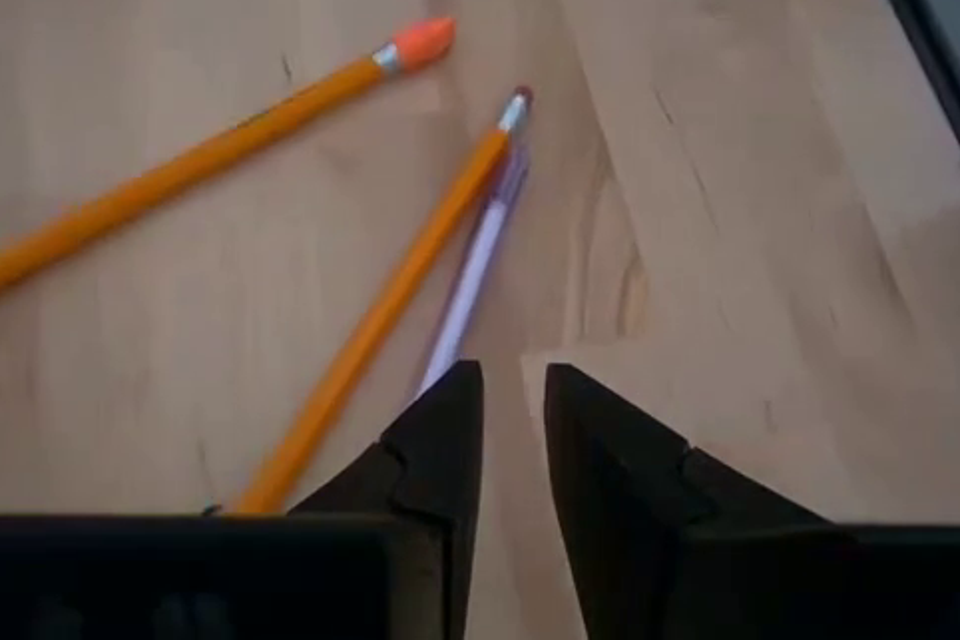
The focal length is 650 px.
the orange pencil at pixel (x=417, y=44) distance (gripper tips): 0.133 m
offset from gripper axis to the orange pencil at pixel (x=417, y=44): left: 0.025 m and up: 0.058 m
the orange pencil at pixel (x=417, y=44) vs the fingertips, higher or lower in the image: higher
